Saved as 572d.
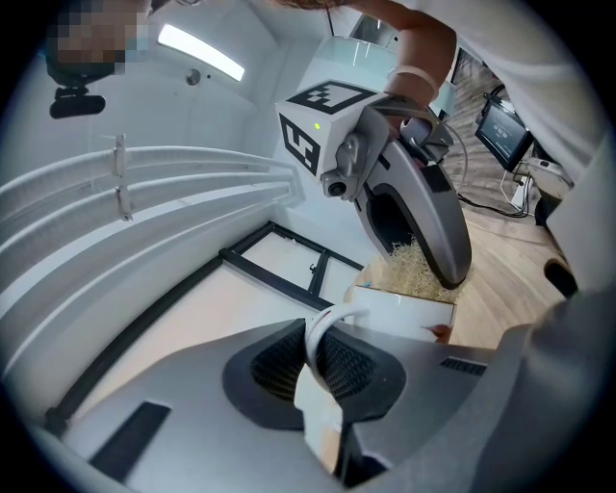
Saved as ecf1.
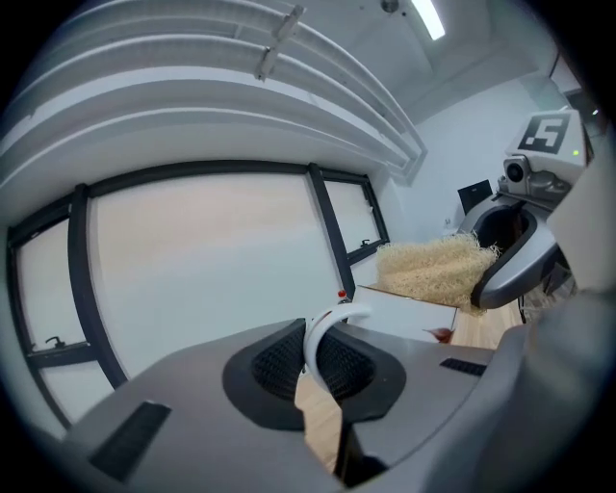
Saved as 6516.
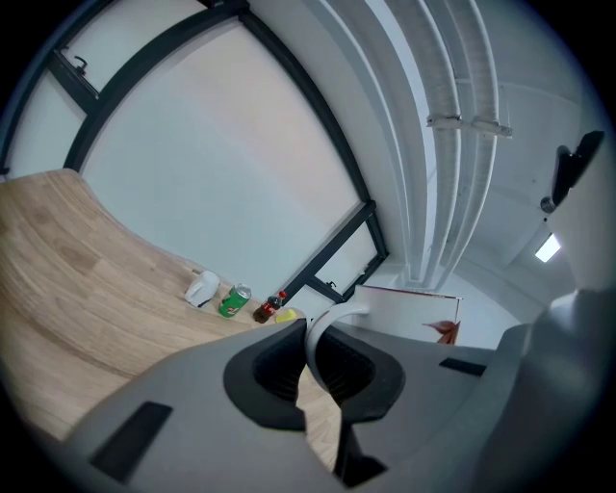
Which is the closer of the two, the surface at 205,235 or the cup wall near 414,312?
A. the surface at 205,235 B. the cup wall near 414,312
B. the cup wall near 414,312
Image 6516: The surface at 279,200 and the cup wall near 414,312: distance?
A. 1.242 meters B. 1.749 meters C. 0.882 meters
C. 0.882 meters
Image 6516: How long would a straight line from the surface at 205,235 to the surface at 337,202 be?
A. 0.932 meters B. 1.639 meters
A. 0.932 meters
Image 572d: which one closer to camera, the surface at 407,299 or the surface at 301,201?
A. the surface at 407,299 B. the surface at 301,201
A. the surface at 407,299
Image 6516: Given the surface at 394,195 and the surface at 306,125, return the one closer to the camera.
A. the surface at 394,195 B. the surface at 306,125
B. the surface at 306,125
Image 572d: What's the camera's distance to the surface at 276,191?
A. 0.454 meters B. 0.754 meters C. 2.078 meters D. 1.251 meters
C. 2.078 meters
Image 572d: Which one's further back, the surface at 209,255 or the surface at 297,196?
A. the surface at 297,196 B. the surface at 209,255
A. the surface at 297,196
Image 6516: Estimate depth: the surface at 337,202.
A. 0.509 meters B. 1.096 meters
B. 1.096 meters
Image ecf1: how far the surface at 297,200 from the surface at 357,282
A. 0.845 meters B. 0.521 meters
A. 0.845 meters
